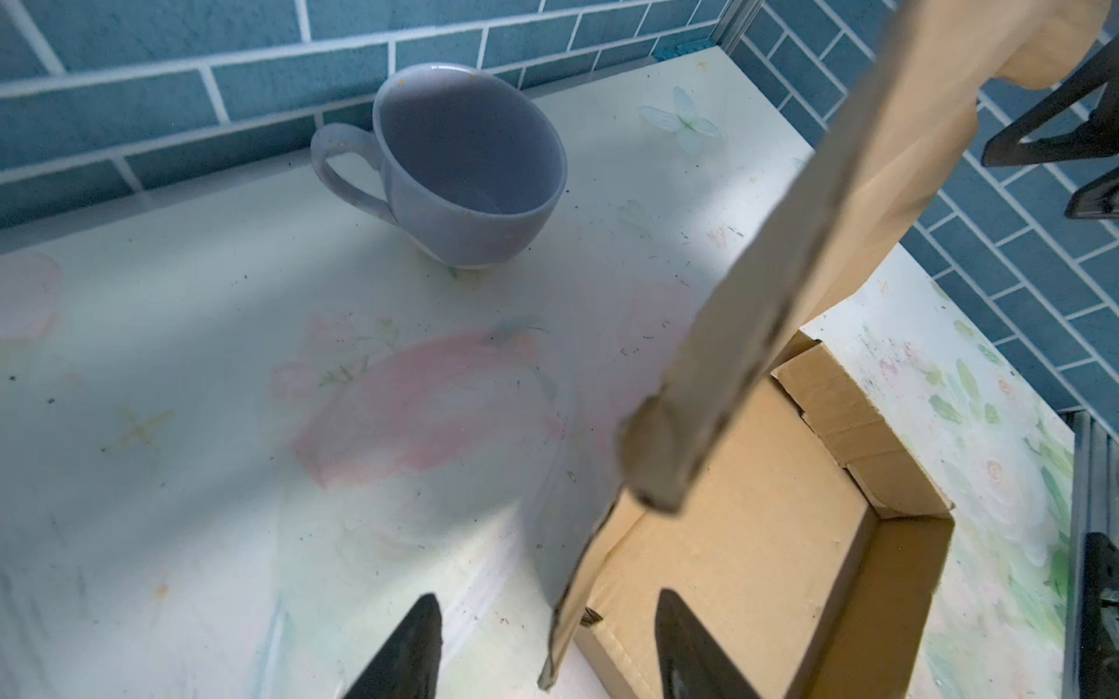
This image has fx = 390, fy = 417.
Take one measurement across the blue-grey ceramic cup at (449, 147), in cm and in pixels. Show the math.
Actual size ~ 11.8 cm
Edges: (399, 226), (494, 77)
Size in the image = sqrt((494 - 399)**2 + (226 - 77)**2) = 177 px
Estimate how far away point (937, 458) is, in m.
0.411
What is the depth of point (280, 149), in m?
0.302
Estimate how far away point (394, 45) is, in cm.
30.1
